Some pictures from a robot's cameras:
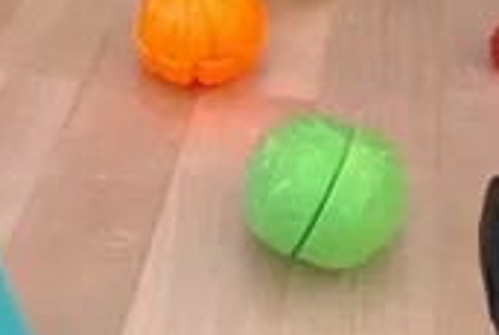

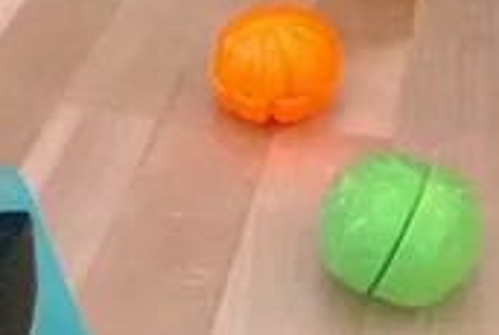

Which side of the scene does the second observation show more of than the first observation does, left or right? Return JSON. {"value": "left"}
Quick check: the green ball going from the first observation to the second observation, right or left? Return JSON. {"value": "right"}
